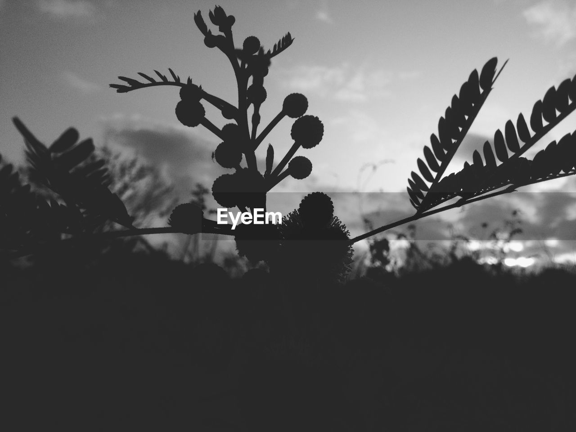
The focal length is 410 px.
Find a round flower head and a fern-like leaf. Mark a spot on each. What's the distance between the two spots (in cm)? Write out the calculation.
Round flower head: at (316, 209), depth ~ 10.4 cm
Fern-like leaf: at (453, 133), depth ~ 10.3 cm
Offset in the image plane ~ 3.9 cm
Depth offset = 10.4 - 10.3 = 0.1 cm
Straight-line distance = sqrt(offset in the image plane**2 + depth offset**2) = sqrt(3.9**2 + 0.1**2) = 3.9 cm
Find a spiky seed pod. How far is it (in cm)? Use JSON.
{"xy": [312, 250], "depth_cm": 10.4}
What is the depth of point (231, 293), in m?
0.102
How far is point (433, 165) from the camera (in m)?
0.106
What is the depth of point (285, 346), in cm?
9.8
